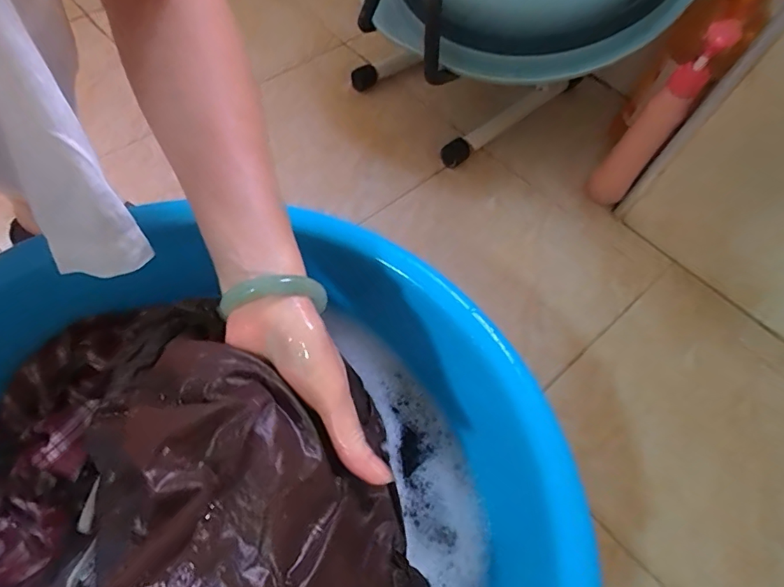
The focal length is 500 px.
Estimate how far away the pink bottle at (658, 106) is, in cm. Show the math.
Opposite edges: (735, 20), (594, 201)
True size ≈ 28.4 cm
Apparent size = √((735 - 594)² + (201 - 20)²) = 229 px
Depth = focal length · true size / apparent size = 500 · 28.4 / 229 = 62.0 cm
